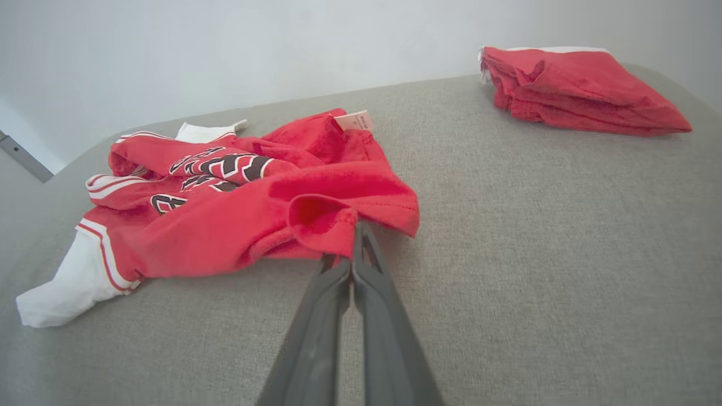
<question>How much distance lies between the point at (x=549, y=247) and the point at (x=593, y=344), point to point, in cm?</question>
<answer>around 6.6 cm</answer>
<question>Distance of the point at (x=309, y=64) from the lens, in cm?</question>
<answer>around 58.7 cm</answer>
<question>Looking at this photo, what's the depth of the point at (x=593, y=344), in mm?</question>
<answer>around 150 mm</answer>
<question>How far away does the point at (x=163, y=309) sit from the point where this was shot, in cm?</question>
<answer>around 22.8 cm</answer>
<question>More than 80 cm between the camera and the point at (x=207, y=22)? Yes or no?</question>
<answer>no</answer>
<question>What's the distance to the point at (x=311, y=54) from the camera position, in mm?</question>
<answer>around 574 mm</answer>
